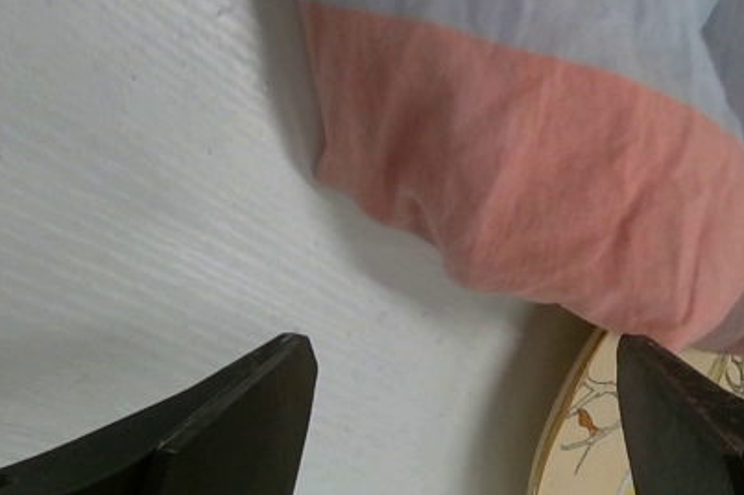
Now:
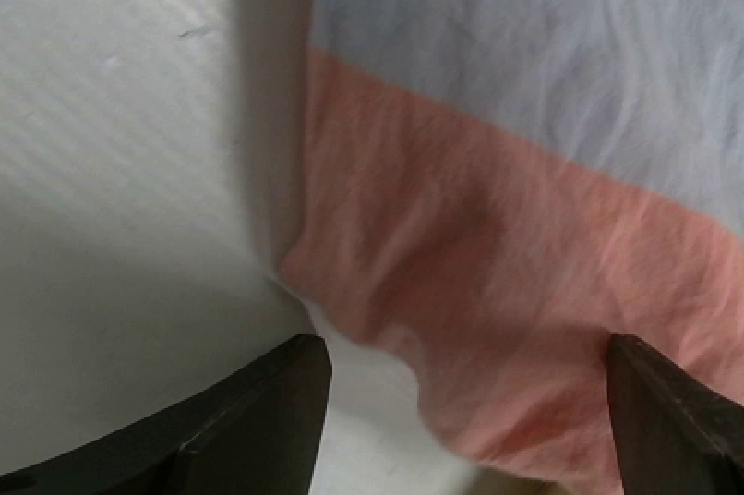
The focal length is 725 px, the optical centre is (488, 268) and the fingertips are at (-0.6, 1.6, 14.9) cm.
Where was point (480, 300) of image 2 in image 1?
[448, 155]
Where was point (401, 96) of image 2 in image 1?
[364, 17]
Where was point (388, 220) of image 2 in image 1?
[376, 110]
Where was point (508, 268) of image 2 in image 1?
[462, 127]
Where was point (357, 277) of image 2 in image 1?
[367, 161]
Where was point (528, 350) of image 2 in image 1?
[500, 198]
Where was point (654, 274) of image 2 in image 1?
[586, 125]
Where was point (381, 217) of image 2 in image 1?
[371, 109]
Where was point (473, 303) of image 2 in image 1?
[444, 159]
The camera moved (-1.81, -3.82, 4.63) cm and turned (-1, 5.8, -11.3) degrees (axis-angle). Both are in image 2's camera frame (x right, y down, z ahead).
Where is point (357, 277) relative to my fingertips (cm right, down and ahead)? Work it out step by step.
In image 1: (367, 161)
Lens distortion: small
Corrected for the turn = (367, 161) rotated by (1, -5.8, 11.3) degrees = (315, 116)
Parallax in y = 116 − 277 = -161 px
Pixels from centre = 116 − 268 = -152 px
Depth = (focal length × move down − pixels from centre × move ahead) / parallax = (725 × (-3.82) − (-152) × 4.63) / (-161) = (-2769.5 − (-703.76)) / (-161) = -2065.74 / (-161) = 12.8 cm
Right of the camera = (x − centre x) × depth / focal length = (357 − 488) × 12.8 / 725 = -2.3 cm
Down from the camera = (y − centre y) × depth / focal length = (277 − 268) × 12.8 / 725 = 0.2 cm
From the fingertips = (right, down, depth) − fingertips = (-2.3, 0.2, 12.8) − (-0.6, 1.6, 14.9) = (-1.7, -1.4, -2.1) cm
Between the fingers? no
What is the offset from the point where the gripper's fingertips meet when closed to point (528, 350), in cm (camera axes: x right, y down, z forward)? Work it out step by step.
In image 1: (500, 198)
Lens distortion: small
Corrected for the turn = (500, 198) rotated by (1, -5.8, 11.3) degrees = (442, 182)
Parallax in y = 182 − 350 = -168 px
Pixels from centre = 182 − 268 = -86 px
Depth = (focal length × move down − pixels from centre × move ahead) / parallax = (725 × (-3.82) − (-86) × 4.63) / (-168) = (-2769.5 − (-398.18)) / (-168) = -2371.32 / (-168) = 14.1 cm
Right of the camera = (x − centre x) × depth / focal length = (528 − 488) × 14.1 / 725 = 0.8 cm
Down from the camera = (y − centre y) × depth / focal length = (350 − 268) × 14.1 / 725 = 1.6 cm
From the fingertips = (right, down, depth) − fingertips = (0.8, 1.6, 14.1) − (-0.6, 1.6, 14.9) = (1.4, 0.0, -0.8) cm
Between the fingers? yes
